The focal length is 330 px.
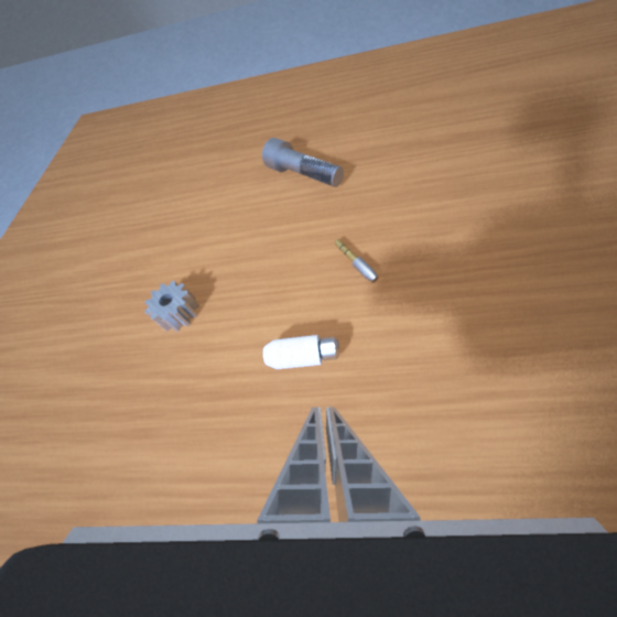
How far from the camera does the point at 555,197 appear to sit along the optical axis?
0.909 ft

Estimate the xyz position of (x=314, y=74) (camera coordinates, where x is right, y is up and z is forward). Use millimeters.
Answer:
(9, 332, 467)

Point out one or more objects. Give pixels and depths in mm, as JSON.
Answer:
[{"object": "gear", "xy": [175, 310], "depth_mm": 266}, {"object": "plug", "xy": [301, 352], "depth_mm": 227}, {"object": "bolt", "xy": [299, 162], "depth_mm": 333}]

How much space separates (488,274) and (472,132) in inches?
7.11

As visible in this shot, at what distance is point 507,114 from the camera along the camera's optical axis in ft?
1.128

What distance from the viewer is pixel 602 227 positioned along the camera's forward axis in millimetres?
254

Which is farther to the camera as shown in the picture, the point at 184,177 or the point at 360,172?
the point at 184,177

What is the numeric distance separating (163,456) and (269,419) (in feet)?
0.256

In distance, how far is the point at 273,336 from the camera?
261 millimetres

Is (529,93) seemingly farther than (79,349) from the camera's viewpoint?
Yes

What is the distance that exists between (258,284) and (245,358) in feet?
0.228

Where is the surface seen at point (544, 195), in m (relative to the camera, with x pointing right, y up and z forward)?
(0.201, 0.096, 0.280)

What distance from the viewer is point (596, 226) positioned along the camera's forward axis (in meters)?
0.256

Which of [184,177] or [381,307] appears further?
[184,177]

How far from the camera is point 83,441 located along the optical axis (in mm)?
246

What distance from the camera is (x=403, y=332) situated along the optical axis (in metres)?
0.242

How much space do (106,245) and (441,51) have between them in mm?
484

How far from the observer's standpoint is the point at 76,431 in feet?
0.825
